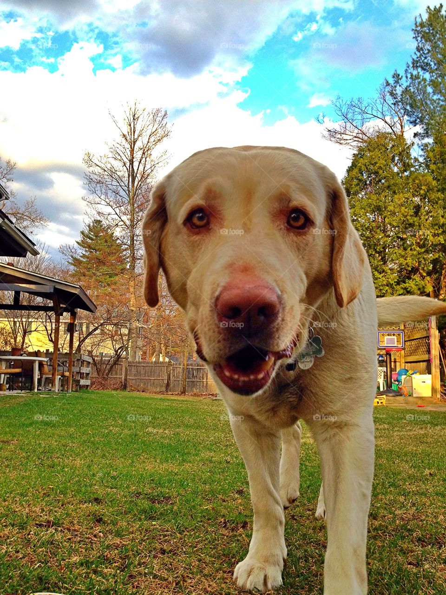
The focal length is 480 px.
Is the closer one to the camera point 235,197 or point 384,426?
point 235,197

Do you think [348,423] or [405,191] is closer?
[348,423]

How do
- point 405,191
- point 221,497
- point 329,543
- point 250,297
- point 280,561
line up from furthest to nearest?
point 405,191, point 221,497, point 280,561, point 329,543, point 250,297

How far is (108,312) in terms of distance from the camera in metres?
25.4

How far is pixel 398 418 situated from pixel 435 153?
13041 millimetres

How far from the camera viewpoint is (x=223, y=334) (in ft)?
6.12

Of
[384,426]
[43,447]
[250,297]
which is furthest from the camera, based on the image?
[384,426]

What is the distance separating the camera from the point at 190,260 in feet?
7.80

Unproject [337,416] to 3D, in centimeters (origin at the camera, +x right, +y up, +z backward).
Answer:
(52, -54, -218)

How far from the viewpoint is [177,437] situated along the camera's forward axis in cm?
657

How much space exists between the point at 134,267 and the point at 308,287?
22.3m

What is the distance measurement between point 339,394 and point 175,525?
144cm

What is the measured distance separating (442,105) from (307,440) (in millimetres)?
17531

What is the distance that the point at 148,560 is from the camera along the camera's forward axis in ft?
7.90

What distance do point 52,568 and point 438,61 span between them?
22451 mm

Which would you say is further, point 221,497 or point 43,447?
point 43,447

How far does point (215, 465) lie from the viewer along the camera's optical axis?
4754 mm

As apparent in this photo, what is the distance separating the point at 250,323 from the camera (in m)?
1.80

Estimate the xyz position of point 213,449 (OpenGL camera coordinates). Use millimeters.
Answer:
(-119, -1800, -5719)

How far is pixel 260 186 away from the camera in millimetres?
2268

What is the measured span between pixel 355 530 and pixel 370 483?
0.70 feet

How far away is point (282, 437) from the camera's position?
3.68m

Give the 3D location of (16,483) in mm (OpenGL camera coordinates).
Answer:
(-1624, -1463, -3797)
